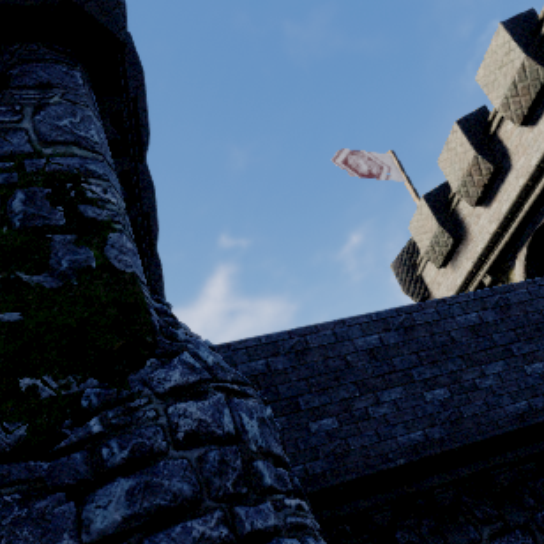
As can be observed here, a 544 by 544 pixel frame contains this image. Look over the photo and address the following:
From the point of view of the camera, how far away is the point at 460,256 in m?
16.6

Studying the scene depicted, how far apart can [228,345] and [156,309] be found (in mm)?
2568

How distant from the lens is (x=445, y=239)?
54.3 feet

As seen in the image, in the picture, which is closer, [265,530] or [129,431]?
[265,530]

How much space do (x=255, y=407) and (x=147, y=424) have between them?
1043 millimetres

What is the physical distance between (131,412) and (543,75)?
11736mm

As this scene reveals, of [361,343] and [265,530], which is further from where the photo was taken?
[361,343]

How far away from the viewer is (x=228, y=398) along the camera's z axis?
5068mm

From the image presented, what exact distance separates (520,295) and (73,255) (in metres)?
7.47

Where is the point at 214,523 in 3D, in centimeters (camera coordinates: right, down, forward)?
(-43, 190, 401)

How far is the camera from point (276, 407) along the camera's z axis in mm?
7855

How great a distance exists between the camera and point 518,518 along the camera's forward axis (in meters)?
7.42

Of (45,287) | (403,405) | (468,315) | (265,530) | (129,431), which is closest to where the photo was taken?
(265,530)

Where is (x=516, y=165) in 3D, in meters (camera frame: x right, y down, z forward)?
(5.96, -2.44, 13.95)

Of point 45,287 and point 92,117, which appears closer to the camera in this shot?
point 45,287

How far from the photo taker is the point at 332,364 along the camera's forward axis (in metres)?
8.41

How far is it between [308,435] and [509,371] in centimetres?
354

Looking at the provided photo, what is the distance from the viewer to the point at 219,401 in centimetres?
486

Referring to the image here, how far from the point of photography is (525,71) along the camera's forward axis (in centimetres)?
1284

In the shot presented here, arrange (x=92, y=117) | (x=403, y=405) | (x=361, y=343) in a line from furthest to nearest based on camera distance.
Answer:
1. (x=361, y=343)
2. (x=403, y=405)
3. (x=92, y=117)

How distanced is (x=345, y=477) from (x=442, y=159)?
11135 millimetres

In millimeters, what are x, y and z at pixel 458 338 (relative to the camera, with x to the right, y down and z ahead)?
(3066, 1130, 8984)

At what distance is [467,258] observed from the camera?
16.2 metres
